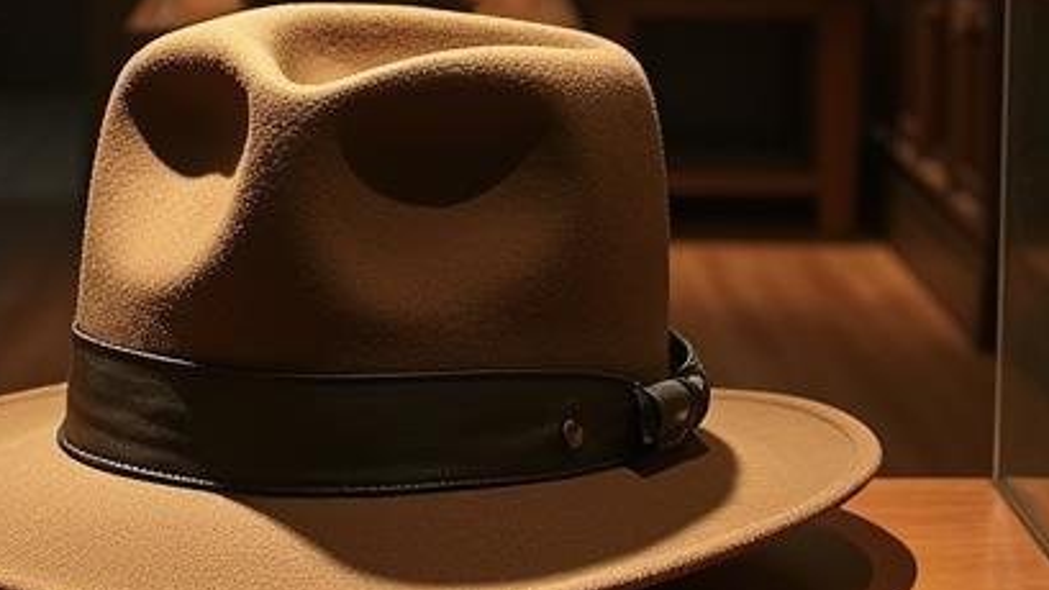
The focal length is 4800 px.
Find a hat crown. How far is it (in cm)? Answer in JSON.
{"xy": [380, 198], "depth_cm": 137.2}
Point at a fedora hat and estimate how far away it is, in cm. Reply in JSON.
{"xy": [362, 352], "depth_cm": 136.3}
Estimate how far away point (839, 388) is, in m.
1.57
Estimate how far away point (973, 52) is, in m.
1.57
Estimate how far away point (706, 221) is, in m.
1.53
